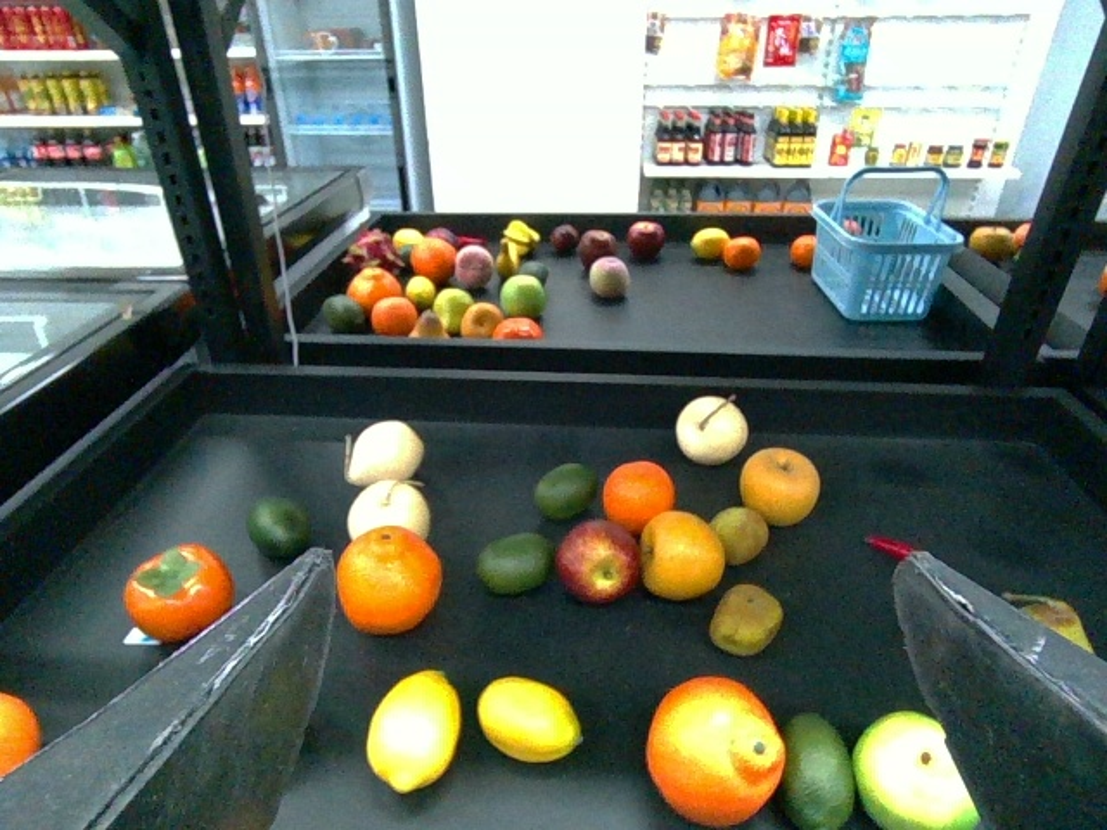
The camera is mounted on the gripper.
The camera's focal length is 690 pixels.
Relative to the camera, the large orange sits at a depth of 45.9 cm.
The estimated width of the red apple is 7.8 cm.
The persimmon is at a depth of 59.6 cm.
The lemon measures 7.8 cm across.
